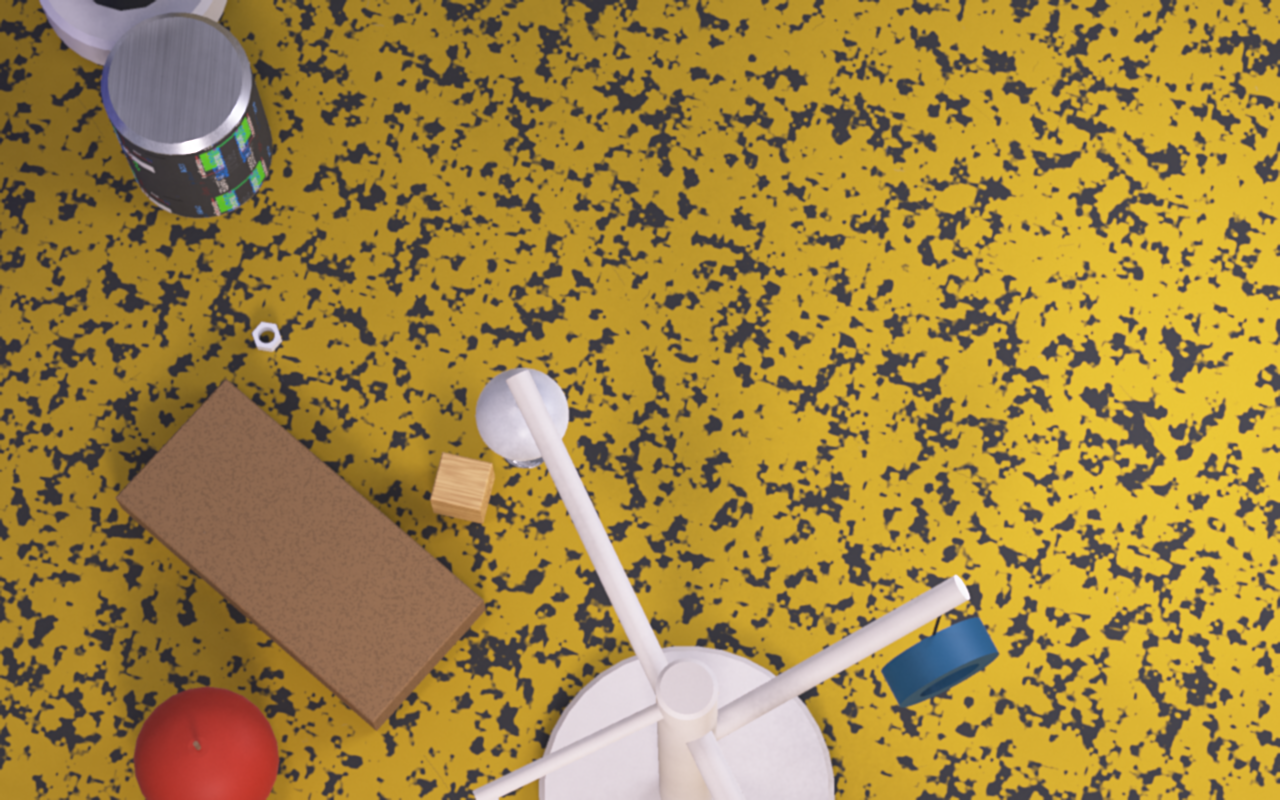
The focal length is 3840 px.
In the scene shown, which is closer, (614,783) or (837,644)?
(837,644)

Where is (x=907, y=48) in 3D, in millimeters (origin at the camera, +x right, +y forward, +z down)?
(139, 1997, -183)

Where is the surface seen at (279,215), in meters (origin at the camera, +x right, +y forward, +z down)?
(-0.186, 1.977, -0.095)

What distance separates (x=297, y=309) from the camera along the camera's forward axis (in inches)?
77.33

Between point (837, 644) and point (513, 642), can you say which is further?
point (513, 642)

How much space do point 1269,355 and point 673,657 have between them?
34.3 cm

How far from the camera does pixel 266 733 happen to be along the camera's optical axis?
6.102ft

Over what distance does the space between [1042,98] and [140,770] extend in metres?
0.58

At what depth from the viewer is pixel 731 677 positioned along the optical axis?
6.225 feet

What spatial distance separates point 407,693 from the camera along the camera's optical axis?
6.246 feet

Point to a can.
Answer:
(188, 114)

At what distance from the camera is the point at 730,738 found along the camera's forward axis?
1889mm

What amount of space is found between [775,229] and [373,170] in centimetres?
21.0

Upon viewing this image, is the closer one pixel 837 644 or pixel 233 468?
pixel 837 644

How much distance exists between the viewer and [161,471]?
1.92 metres

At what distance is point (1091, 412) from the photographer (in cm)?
194.5

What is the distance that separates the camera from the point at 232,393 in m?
1.93

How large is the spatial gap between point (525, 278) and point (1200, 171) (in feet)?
1.16

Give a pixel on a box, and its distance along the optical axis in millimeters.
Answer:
[301,554], 1905 millimeters
